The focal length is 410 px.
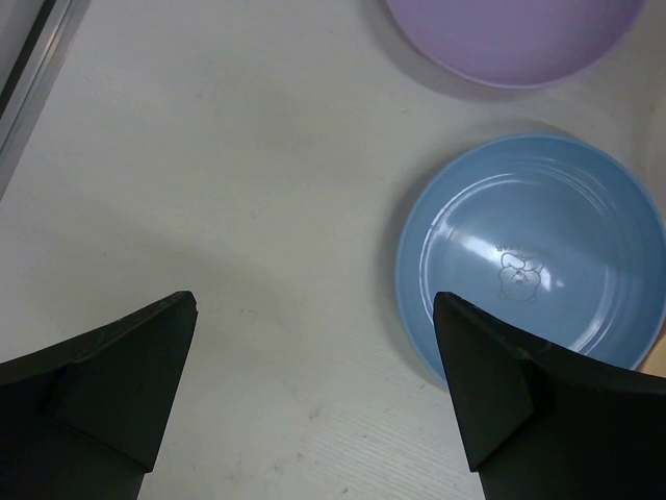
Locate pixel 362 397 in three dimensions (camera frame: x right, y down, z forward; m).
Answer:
(0.020, 0.108, 0.309)

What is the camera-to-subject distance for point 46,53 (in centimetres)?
29.7

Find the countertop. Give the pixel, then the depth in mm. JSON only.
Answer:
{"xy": [207, 209], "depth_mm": 302}

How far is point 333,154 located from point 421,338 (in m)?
0.150

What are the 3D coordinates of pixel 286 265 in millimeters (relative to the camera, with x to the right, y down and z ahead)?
(-37, 7, 305)

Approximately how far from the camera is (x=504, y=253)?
1.013 feet

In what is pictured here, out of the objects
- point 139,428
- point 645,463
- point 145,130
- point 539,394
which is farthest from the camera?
point 145,130

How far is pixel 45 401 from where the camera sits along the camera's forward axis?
7.0cm

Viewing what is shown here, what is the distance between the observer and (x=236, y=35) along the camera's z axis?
300 millimetres

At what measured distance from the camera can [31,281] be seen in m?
0.299

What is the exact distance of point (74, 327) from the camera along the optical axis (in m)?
0.301

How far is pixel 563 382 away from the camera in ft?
0.226

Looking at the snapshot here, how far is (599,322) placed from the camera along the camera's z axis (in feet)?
1.013

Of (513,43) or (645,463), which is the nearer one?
(645,463)

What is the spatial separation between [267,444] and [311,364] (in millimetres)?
70

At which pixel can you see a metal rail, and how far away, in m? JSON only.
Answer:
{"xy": [31, 73], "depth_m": 0.298}

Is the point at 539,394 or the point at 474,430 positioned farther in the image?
the point at 474,430

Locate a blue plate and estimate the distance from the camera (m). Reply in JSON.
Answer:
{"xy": [531, 250], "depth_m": 0.309}

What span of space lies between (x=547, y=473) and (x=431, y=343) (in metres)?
0.226

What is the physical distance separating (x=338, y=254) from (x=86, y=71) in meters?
0.230
